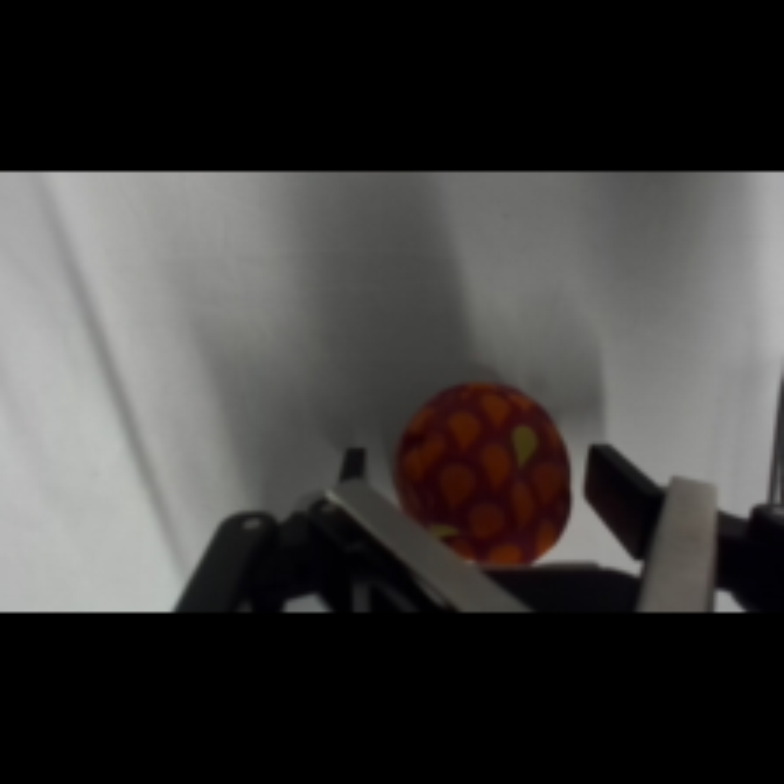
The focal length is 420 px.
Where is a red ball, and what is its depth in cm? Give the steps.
Location: (484, 470)
Edges: (397, 476), (568, 476)
Size in the image = 568 − 397 = 171 px
Actual size ≈ 5.7 cm
Depth = focal length × actual size ÷ size in the image = 420 × 5.7 ÷ 171 = 14.0 cm
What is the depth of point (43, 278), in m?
0.16
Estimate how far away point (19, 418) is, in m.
0.17
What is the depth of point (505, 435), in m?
0.14
